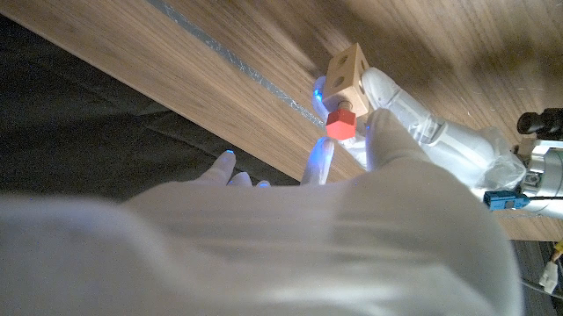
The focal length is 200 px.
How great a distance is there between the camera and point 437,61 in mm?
229

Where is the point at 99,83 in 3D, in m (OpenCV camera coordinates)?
(-0.381, -0.154, 0.402)

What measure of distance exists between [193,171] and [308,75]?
0.34 metres

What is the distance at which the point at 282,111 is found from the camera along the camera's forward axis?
375mm

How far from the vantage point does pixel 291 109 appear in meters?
0.36

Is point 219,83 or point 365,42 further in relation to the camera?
point 219,83

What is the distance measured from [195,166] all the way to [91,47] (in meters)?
0.27

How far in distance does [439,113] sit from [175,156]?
0.52 meters

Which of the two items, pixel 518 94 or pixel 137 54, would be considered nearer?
pixel 518 94

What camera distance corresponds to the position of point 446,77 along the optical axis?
24.3 cm

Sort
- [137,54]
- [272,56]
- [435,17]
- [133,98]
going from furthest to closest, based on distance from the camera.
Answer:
[133,98] → [137,54] → [272,56] → [435,17]

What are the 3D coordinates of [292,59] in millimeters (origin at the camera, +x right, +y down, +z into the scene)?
(10, -137, 274)

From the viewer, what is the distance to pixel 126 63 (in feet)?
1.20

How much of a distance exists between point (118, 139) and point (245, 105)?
275 millimetres

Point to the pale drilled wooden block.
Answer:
(345, 68)

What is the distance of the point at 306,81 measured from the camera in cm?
29.9

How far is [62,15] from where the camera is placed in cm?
30.7

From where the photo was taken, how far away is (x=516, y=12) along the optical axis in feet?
0.58
